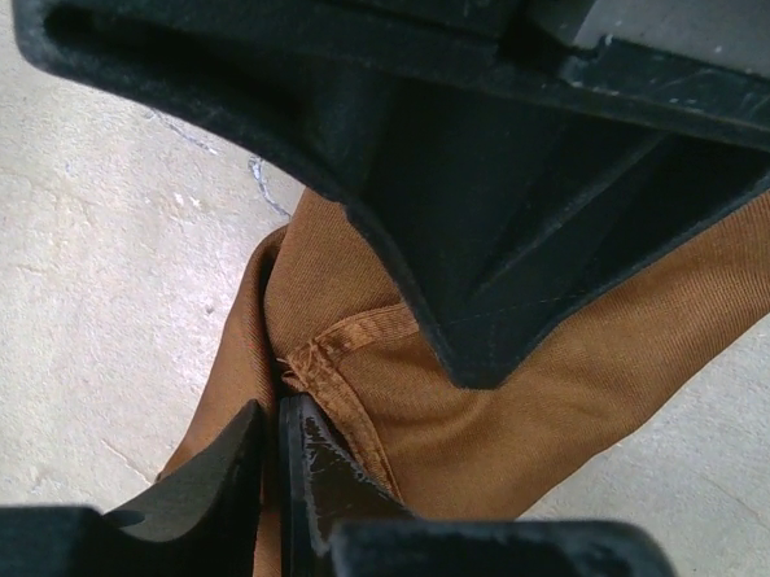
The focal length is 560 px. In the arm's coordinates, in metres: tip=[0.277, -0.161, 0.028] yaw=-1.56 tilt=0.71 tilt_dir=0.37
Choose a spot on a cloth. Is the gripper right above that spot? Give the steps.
Cloth: at (467, 451)
Spot straight below the gripper: (299, 390)
Gap right in the image ≈ 0.049 m
Gap up in the image ≈ -0.011 m
Image right, in the arm's axes = (cos(yaw), sin(yaw)) = (cos(-1.56), sin(-1.56)) = (0.011, -1.000)
Image up, in the arm's axes = (-sin(yaw), cos(yaw)) = (1.000, 0.011)
Move = gap right × image right + gap up × image up = 0.049 × (0.011, -1.000) + (-0.011) × (1.000, 0.011) = (-0.010, -0.049) m
New position = tip + move = (0.277, -0.161) + (-0.010, -0.049) = (0.267, -0.210) m
Length of the move = √((-0.010)² + (-0.049)²) = 0.050 m
Lined up (within 0.02 m)? 0.050 ≥ 0.02, so no
